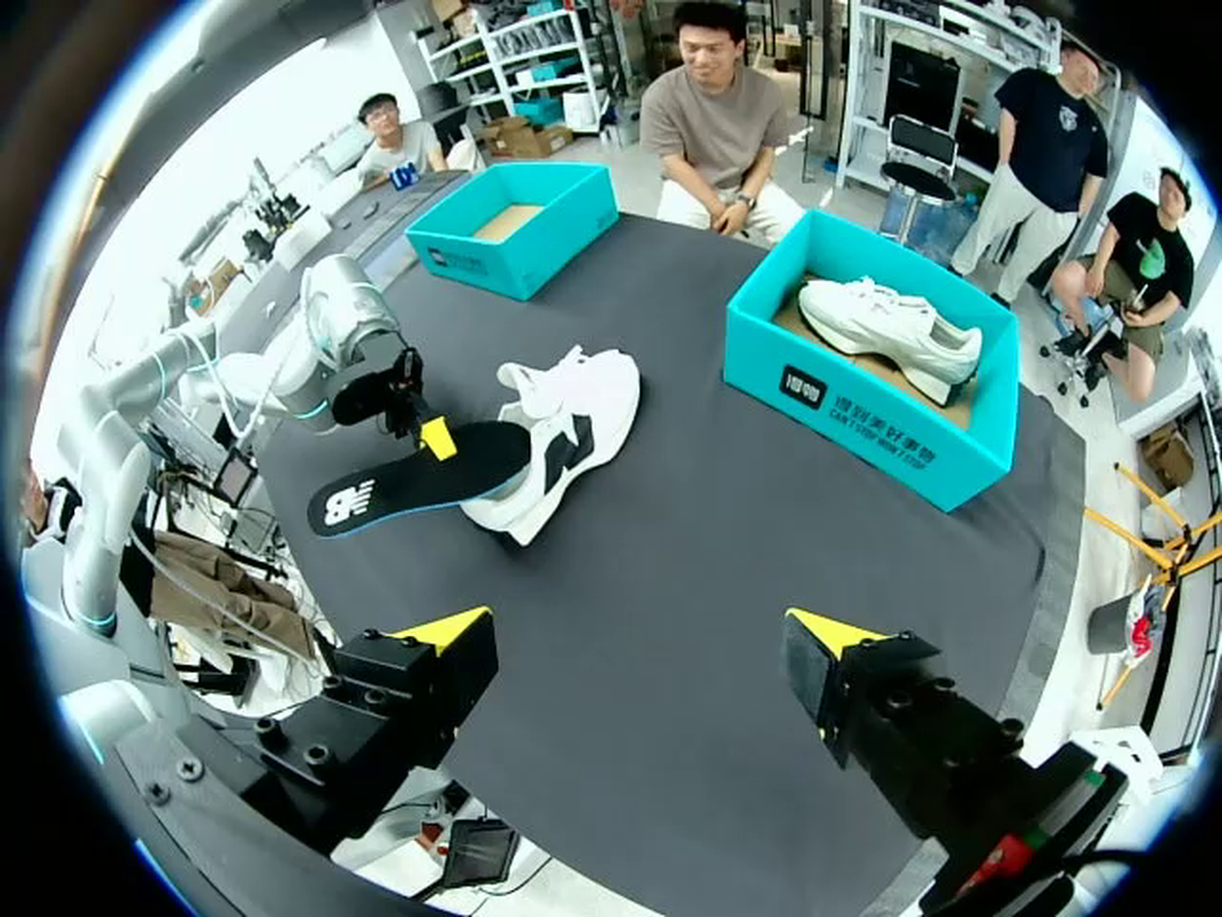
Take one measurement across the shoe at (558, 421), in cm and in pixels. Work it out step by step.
True size ≈ 25.7 cm
Opposite edges: (524, 545), (579, 348)
Apparent size = √((579 - 524)² + (545 - 348)²) = 205 px
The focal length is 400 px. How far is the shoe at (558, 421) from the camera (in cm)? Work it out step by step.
Distance = focal length · true size / apparent size = 400 · 25.7 / 205 = 50.1 cm
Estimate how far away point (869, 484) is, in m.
0.45
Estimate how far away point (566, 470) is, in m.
0.48
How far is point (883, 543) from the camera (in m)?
0.42
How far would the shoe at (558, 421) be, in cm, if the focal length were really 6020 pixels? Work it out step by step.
Distance = focal length · true size / apparent size = 6020 · 25.7 / 205 = 754.7 cm
